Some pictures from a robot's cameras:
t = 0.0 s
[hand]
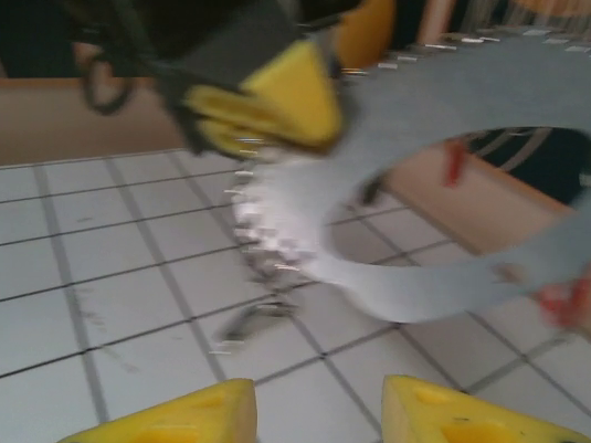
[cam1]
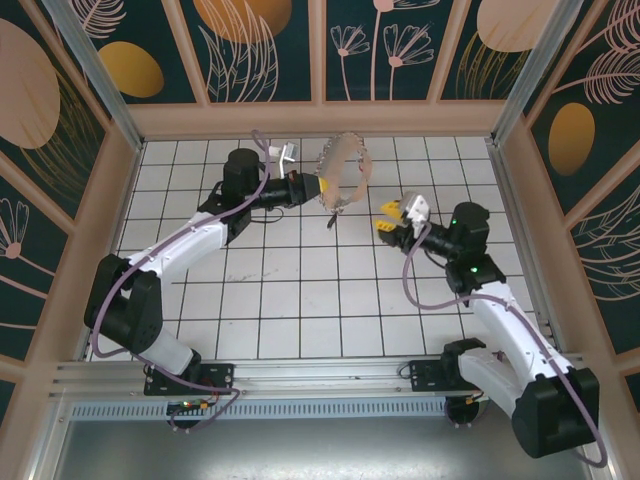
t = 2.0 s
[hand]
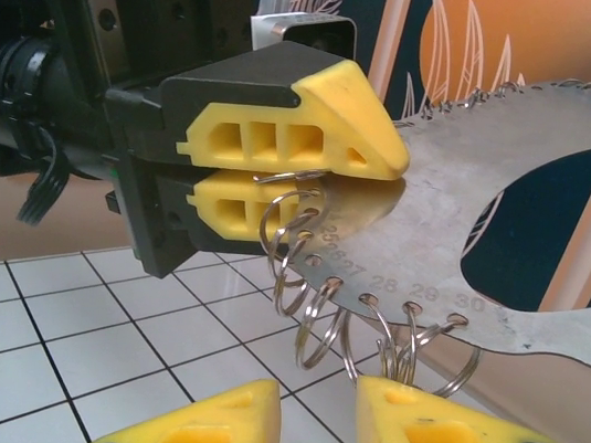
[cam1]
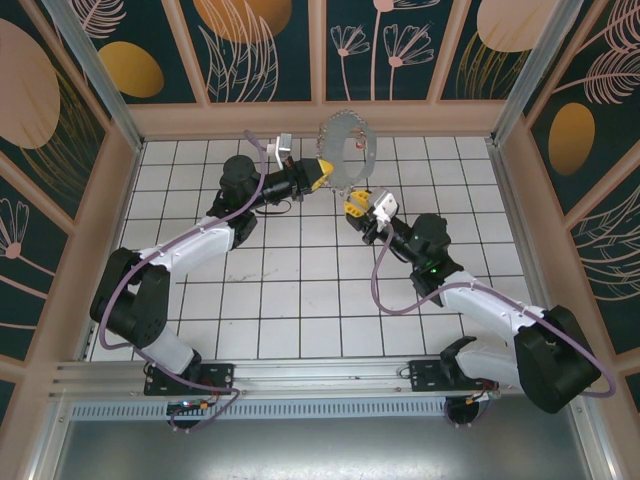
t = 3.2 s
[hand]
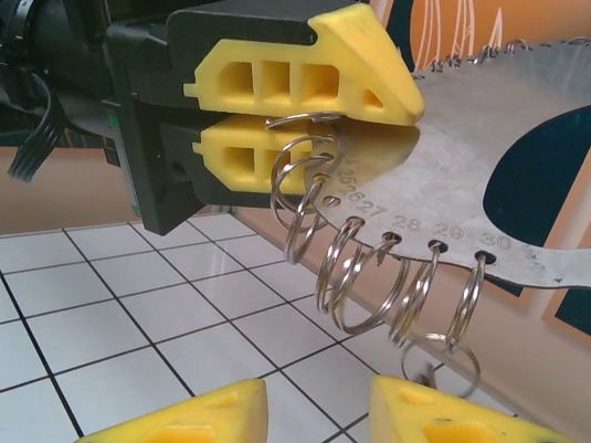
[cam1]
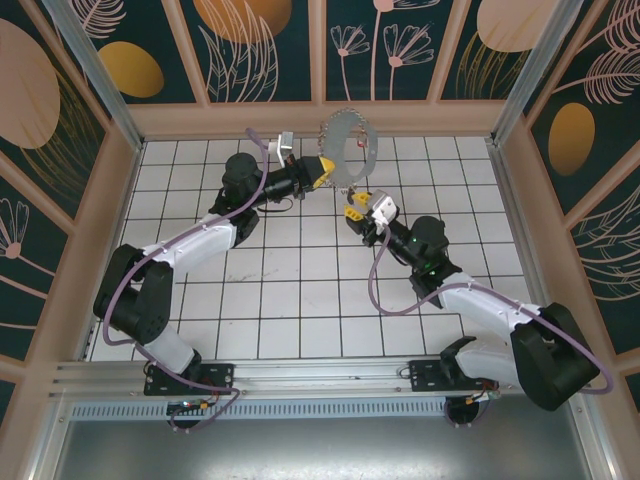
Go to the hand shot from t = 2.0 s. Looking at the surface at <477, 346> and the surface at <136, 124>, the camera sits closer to the surface at <477, 346>.
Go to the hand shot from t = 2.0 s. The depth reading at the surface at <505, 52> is 51.7 cm.
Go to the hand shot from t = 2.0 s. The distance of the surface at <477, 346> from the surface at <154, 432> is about 6.2 cm.
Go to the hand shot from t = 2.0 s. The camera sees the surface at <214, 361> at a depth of 50.7 cm.
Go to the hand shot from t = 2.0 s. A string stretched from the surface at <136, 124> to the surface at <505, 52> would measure 51.7 cm.
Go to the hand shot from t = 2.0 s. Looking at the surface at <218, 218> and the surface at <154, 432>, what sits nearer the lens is the surface at <154, 432>.
